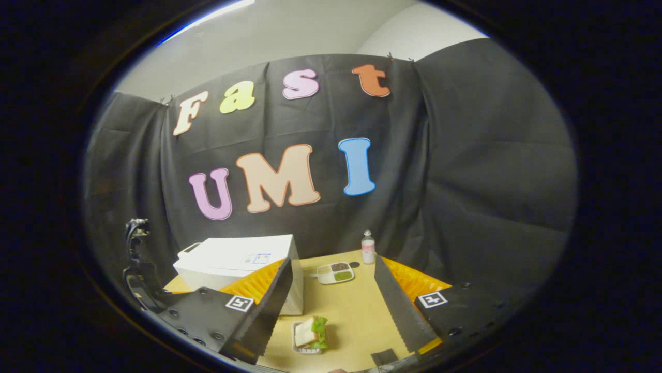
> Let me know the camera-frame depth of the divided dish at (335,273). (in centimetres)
Looks like 62.9 centimetres.
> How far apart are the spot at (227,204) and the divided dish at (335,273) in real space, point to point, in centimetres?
They're about 61.0 centimetres apart.
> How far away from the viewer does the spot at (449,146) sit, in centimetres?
It's 60.3 centimetres away.
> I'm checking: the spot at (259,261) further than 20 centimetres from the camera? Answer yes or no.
Yes.
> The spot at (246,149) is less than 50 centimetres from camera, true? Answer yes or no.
No.
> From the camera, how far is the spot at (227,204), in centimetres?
It's roughly 67.5 centimetres from the lens.
